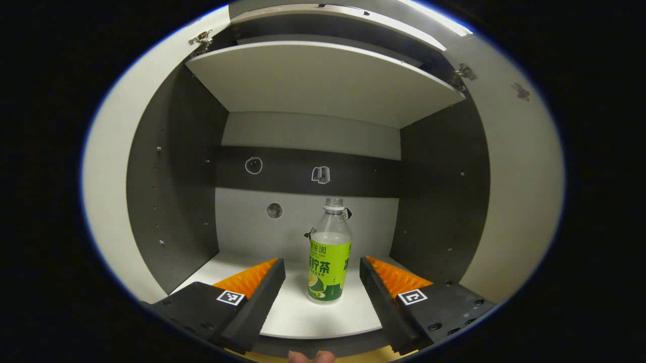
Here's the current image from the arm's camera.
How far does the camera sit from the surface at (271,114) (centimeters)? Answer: About 36.5 cm
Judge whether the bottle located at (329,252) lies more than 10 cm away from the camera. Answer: Yes
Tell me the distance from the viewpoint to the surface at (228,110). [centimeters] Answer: About 33.2 cm
